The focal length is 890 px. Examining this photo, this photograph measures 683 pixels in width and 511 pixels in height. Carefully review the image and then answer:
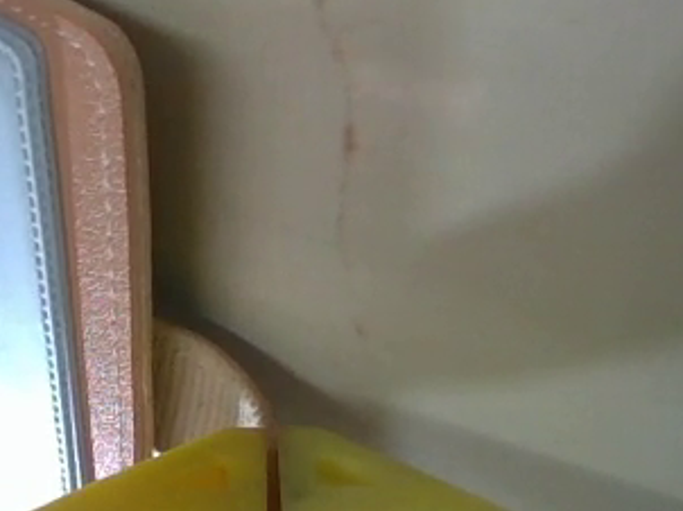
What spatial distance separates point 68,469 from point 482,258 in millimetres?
69

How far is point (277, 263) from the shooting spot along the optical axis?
0.323ft

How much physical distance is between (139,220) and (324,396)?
31mm

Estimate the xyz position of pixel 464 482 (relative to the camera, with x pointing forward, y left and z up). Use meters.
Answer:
(0.100, -0.013, -0.024)

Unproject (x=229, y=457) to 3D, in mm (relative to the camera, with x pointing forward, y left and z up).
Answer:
(84, 10, -18)

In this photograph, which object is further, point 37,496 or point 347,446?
point 37,496

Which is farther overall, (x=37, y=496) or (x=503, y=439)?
(x=37, y=496)

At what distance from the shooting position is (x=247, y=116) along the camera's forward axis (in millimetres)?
89

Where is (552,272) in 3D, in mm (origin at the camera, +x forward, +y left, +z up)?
(79, -18, -1)

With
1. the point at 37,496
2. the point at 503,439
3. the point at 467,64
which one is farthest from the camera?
the point at 37,496

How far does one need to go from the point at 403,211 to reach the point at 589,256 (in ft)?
0.057

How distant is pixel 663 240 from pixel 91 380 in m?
0.068

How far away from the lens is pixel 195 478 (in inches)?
3.16

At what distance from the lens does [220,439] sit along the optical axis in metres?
0.087

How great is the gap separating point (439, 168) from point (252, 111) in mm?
21

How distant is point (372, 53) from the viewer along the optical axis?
0.252ft

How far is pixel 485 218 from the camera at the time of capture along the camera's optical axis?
0.080 m

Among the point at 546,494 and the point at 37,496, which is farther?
the point at 37,496

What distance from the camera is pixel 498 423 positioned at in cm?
9.2

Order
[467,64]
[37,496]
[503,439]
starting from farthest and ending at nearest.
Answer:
[37,496] → [503,439] → [467,64]

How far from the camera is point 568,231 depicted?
0.076m

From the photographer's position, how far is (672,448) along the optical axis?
8.1cm
